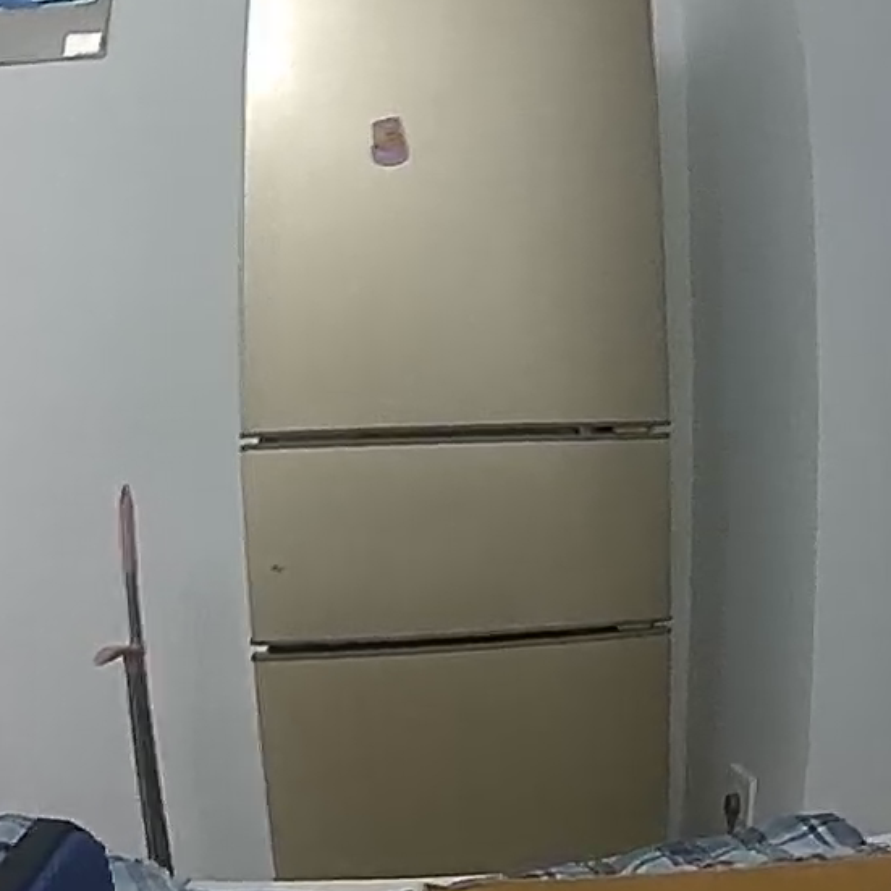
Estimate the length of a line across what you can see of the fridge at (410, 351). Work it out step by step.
Physical size ≈ 51.4 cm
Endpoints: (243, 356), (663, 344)
Apparent size = √((663 - 243)² + (356 - 344)²) = 420 px
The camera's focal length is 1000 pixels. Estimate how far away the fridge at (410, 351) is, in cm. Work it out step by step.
Distance = focal length × physical size / apparent size = 1000 × 51.4 / 420 = 122.4 cm
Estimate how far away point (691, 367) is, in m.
1.79
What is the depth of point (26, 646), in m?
1.55
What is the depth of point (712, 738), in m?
1.75
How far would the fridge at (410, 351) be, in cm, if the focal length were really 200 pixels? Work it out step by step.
Distance = focal length × physical size / apparent size = 200 × 51.4 / 420 = 24.5 cm
